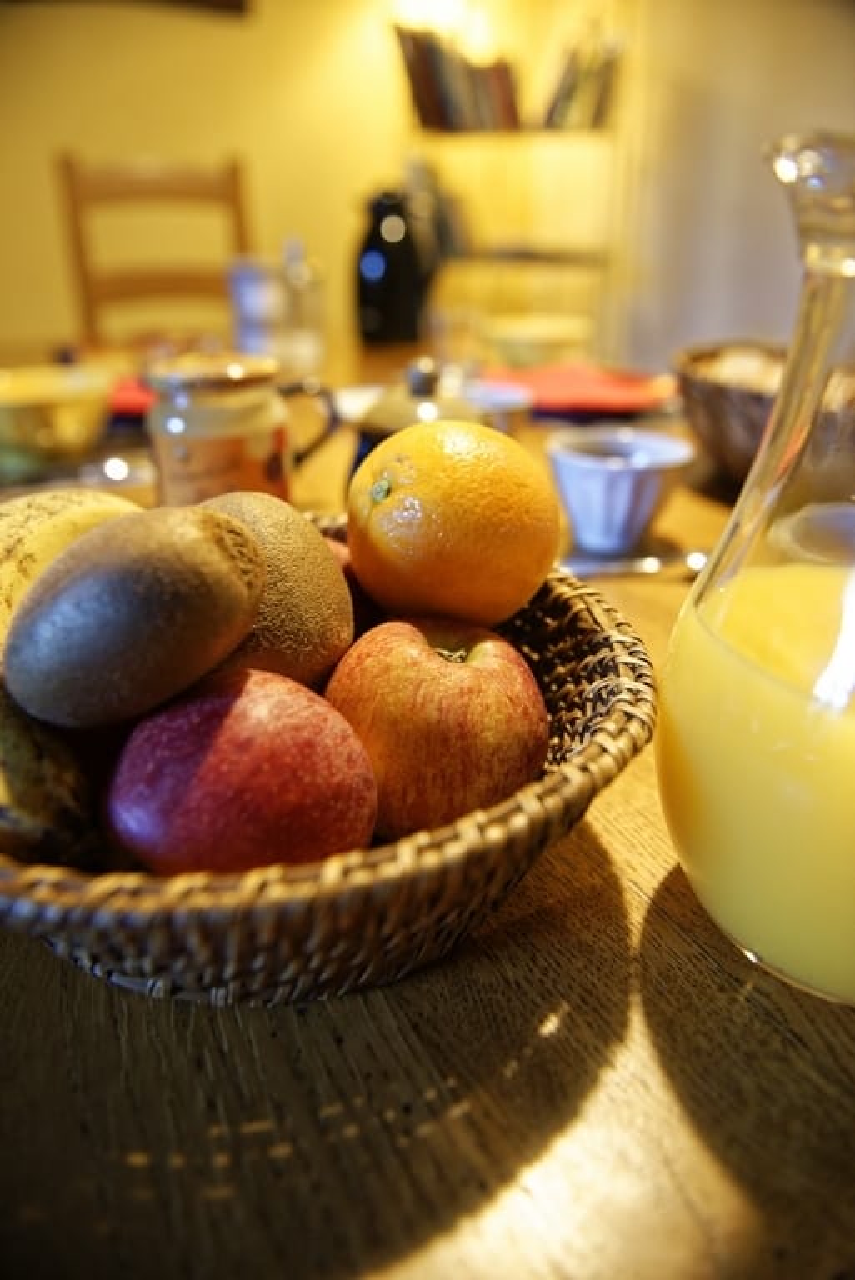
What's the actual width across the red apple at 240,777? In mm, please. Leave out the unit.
79
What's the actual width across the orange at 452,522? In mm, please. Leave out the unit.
78
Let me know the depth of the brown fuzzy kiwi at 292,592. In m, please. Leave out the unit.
0.401
